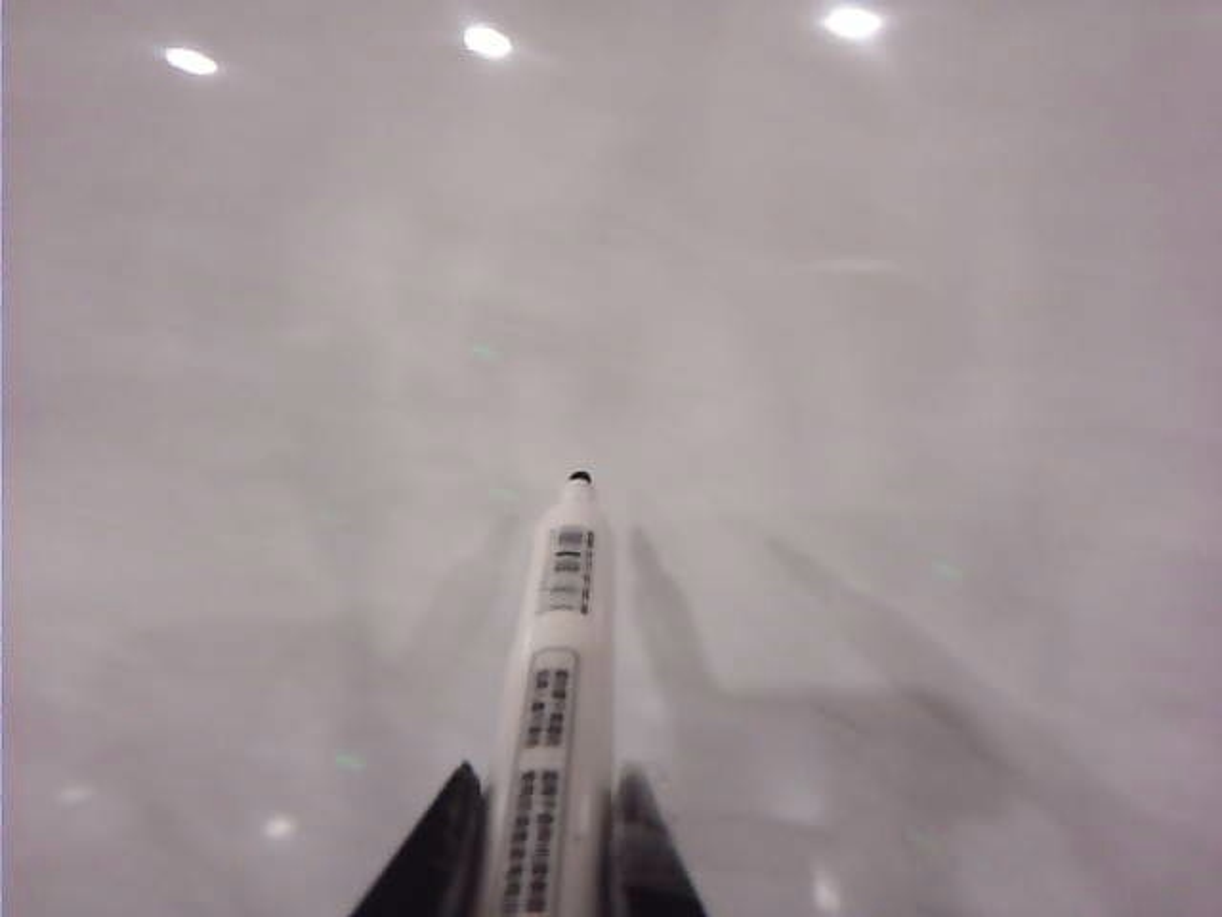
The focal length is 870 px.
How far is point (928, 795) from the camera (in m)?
0.22
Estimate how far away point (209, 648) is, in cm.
27.1
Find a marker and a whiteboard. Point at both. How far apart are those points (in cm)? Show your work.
Marker: at (552, 707), depth ≈ 10.6 cm
Whiteboard: at (858, 383), depth ≈ 20.5 cm
Difference in the image plane ≈ 8.0 cm
Depth difference = 20.5 - 10.6 = 9.9 cm
Straight-line distance = sqrt(difference in the image plane^2 + depth difference^2) = sqrt(8.0^2 + 9.9^2) = 12.7 cm
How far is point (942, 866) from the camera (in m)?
0.22
